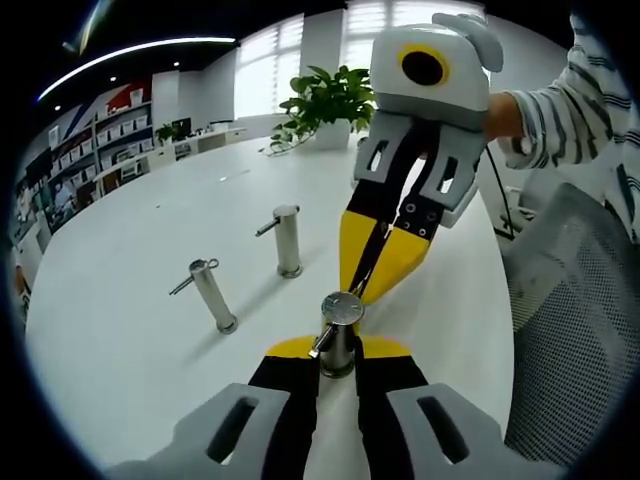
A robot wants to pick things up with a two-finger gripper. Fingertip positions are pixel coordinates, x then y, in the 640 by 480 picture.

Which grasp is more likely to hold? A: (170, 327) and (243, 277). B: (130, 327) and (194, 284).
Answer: A

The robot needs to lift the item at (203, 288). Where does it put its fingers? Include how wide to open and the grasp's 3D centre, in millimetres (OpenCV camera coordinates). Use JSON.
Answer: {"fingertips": [[211, 316], [216, 277]], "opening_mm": 38, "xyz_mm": [-84, 36, 129]}

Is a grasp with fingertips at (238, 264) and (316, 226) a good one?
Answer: Yes

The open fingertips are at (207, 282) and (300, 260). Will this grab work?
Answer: No

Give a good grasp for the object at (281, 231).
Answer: [[240, 254], [321, 234]]

